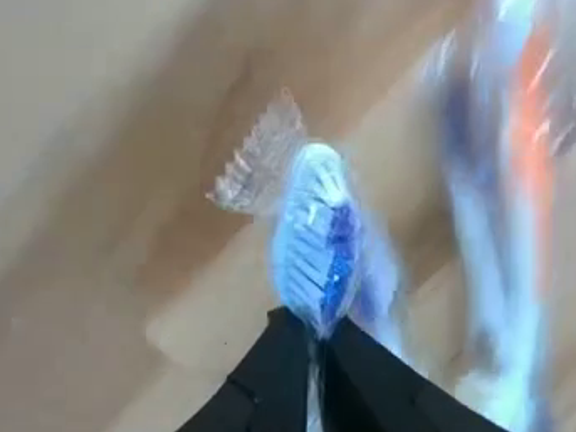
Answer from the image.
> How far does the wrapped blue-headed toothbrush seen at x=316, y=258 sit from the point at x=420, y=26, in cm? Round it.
5
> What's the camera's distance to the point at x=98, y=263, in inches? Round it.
4
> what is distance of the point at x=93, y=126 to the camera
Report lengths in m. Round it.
0.11
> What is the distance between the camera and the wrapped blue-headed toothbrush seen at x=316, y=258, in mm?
104
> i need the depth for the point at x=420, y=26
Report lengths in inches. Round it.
5
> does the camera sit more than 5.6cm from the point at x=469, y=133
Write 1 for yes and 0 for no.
1
